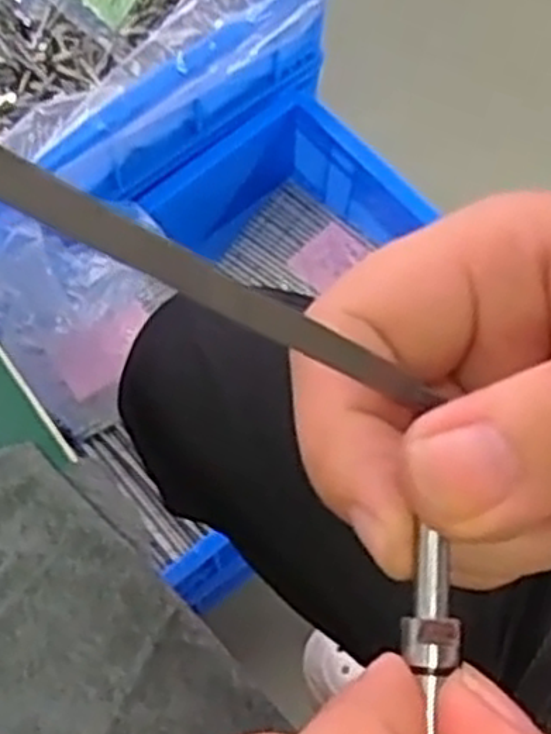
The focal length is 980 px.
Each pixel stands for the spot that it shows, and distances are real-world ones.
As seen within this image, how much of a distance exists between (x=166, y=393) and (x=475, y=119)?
2.837 ft

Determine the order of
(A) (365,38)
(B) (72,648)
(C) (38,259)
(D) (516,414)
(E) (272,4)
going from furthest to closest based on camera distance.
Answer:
(A) (365,38) → (E) (272,4) → (C) (38,259) → (B) (72,648) → (D) (516,414)

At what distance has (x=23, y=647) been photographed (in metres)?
0.223

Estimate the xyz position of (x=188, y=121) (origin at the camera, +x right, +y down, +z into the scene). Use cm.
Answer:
(-7.9, -21.5, 90.8)

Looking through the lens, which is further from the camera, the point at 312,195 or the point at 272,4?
the point at 312,195

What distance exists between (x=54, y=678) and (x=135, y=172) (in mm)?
730

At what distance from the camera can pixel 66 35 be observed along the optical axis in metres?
0.924

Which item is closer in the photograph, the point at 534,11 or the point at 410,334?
the point at 410,334

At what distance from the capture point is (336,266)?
95.6cm

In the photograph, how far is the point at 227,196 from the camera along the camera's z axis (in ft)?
3.132

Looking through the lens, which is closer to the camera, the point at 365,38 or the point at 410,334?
the point at 410,334

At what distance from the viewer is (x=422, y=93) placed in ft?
4.161

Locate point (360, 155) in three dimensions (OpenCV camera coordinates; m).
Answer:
(0.075, -0.186, 0.920)

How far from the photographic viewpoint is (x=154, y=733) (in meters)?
0.217

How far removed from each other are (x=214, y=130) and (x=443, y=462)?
0.823 metres

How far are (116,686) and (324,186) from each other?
0.822 metres

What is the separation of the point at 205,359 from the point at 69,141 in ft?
1.164

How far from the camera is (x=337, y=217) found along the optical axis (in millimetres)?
982

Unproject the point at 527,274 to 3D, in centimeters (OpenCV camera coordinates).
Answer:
(4.0, -1.4, 16.1)

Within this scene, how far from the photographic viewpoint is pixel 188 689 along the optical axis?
8.70 inches

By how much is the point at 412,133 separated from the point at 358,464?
1.187m

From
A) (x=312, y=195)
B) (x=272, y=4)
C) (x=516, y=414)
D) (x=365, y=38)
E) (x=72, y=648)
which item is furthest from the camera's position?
(x=365, y=38)

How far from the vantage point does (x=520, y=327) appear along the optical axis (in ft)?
0.532
